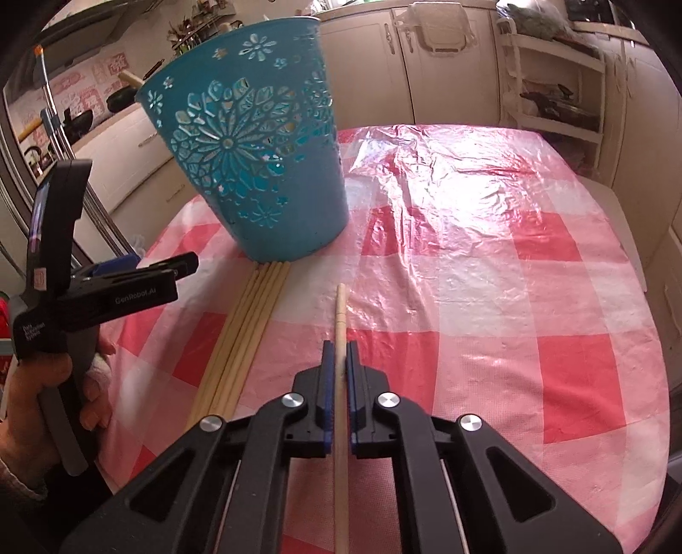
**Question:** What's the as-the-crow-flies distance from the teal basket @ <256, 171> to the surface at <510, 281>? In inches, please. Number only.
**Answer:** 6.3

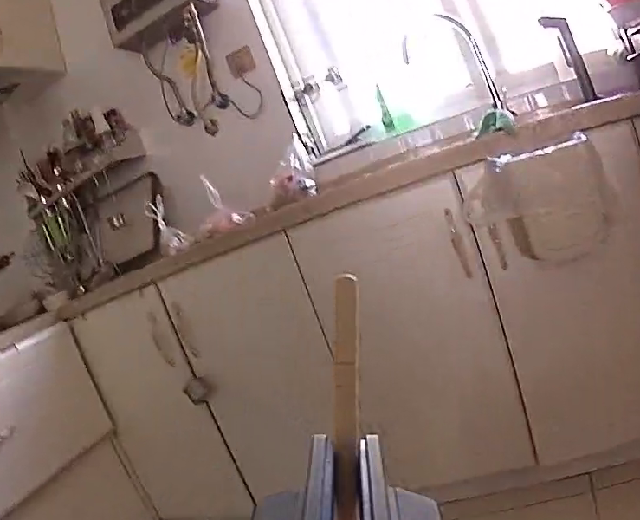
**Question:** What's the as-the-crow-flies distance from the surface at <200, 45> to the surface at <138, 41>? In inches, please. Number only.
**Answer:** 8.9

